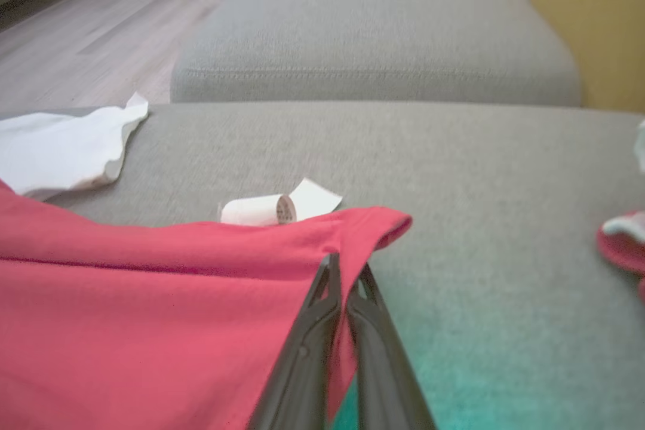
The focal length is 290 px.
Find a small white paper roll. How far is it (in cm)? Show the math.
Pixel: (269, 209)
Edges: (220, 216), (294, 207)
Span in the image = sqrt((294 - 220)**2 + (216 - 207)**2) = 75 px
Actual span ~ 3.1 cm
Depth = focal length * actual span / span in the image = 290 * 3.1 / 75 = 12.0 cm
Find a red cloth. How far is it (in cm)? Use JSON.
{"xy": [126, 320], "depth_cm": 10.2}
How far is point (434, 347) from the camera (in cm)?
10.6
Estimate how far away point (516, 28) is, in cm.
37.1
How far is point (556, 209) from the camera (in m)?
0.148
